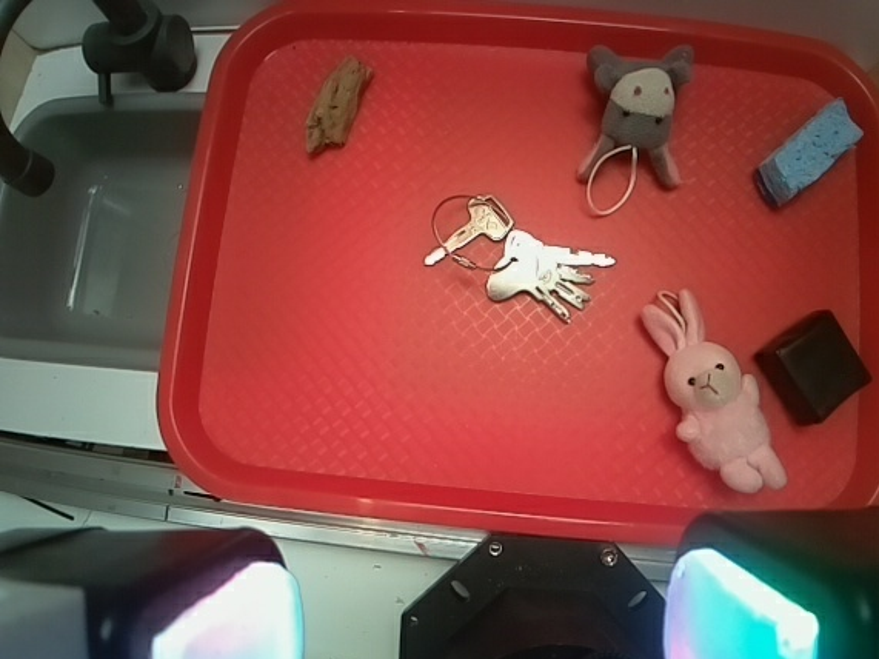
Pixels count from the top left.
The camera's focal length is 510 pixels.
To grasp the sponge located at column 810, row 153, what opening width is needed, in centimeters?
roughly 2.6 cm

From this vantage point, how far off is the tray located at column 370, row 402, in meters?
roughly 0.289 m

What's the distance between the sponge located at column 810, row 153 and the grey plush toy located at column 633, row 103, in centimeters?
roughly 10.7 cm

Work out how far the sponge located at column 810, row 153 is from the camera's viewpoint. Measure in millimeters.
roughly 271 mm

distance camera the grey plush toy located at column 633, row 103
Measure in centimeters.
roughly 26.2 cm

